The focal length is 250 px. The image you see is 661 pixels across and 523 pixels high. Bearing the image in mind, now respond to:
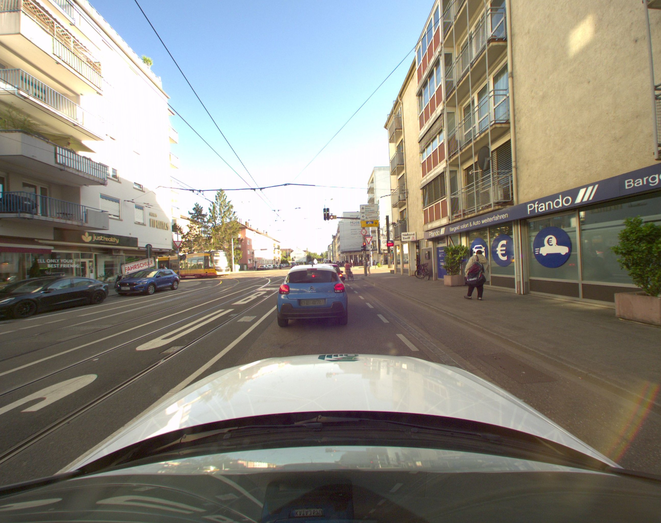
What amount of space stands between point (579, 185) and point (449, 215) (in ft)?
17.7

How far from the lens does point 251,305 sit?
920 cm

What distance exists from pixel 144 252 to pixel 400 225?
22925 millimetres

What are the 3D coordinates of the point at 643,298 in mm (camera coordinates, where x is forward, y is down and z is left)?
(4445, 685, -5534)

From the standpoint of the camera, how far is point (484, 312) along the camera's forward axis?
6191 mm

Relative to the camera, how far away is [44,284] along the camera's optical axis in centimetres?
1097

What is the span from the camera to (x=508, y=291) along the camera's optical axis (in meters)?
8.88

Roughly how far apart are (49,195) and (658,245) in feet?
82.3

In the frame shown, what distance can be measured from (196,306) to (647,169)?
1251cm

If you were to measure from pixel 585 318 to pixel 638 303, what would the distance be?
2.57 feet

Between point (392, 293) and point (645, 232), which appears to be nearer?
point (645, 232)

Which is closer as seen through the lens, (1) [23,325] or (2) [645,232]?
(2) [645,232]

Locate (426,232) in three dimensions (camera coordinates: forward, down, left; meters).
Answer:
(14.63, -1.62, -5.38)

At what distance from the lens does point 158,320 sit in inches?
278

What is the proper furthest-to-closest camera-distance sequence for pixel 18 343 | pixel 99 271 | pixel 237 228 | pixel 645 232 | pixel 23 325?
pixel 237 228 → pixel 99 271 → pixel 23 325 → pixel 18 343 → pixel 645 232

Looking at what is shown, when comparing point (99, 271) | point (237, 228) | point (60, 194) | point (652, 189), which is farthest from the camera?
point (237, 228)

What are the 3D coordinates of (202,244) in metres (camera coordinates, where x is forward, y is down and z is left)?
(56.09, -3.41, 29.98)

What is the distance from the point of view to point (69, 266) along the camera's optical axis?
15.1m

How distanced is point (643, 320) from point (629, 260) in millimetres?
1074

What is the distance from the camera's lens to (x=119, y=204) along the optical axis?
18230 mm

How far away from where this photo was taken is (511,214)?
7.93m

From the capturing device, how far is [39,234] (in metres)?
13.0

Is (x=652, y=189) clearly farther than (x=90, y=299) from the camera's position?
No
